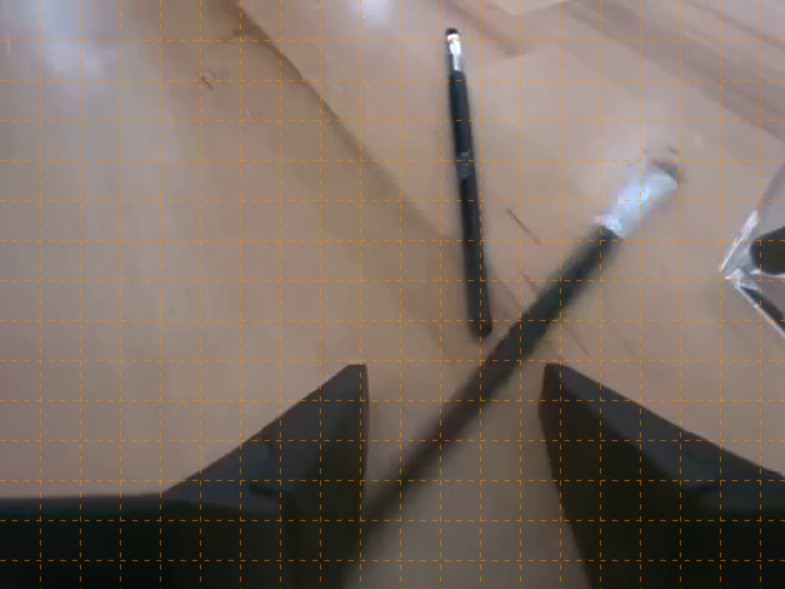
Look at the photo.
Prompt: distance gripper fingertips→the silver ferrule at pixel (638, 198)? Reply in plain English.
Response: Straight-line range from the fingertips to the silver ferrule at pixel (638, 198): 3.2 in.

